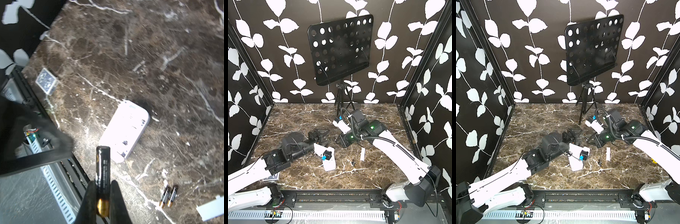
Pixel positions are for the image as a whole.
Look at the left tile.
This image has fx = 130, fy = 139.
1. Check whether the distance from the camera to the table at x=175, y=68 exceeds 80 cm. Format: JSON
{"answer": false}
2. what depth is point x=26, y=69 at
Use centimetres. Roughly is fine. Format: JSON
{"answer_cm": 54}
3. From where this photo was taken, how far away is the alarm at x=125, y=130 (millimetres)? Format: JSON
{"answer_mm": 305}
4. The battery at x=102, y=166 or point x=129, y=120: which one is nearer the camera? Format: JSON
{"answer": "battery at x=102, y=166"}
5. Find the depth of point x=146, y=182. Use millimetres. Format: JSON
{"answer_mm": 315}
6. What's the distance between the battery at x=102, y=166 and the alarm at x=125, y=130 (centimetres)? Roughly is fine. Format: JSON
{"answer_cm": 22}
